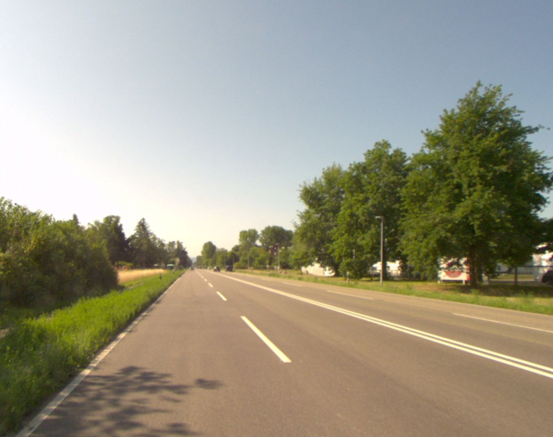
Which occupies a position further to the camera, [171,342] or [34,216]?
[34,216]

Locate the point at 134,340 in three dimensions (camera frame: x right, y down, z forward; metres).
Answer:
(-3.22, 2.73, 8.83)

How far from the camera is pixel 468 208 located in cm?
3057

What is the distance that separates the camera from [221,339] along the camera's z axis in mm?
9344

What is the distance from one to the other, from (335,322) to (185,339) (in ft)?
14.4

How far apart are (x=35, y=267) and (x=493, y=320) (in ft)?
57.7

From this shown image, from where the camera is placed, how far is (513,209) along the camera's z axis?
31.0 m

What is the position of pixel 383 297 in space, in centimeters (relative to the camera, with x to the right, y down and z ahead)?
(515, 412, 2277)

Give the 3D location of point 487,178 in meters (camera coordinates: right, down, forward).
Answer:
(13.26, -2.35, 31.86)

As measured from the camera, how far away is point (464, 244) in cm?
3510

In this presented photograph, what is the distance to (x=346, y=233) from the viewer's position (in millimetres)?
48617

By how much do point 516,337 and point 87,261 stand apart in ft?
70.4

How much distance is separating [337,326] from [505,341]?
3.44 m

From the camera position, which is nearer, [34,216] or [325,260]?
[34,216]

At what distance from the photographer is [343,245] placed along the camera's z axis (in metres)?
48.2

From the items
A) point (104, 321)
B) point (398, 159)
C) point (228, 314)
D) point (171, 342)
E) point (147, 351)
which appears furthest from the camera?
point (398, 159)

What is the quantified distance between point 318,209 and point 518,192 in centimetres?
3243

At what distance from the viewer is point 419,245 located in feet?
111

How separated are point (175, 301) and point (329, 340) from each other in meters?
11.0

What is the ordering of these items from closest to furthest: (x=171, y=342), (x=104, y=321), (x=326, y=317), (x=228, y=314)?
(x=171, y=342)
(x=104, y=321)
(x=326, y=317)
(x=228, y=314)

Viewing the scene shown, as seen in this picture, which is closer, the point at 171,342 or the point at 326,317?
the point at 171,342

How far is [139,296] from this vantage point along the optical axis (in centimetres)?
1578

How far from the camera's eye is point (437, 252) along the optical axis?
31.5 metres
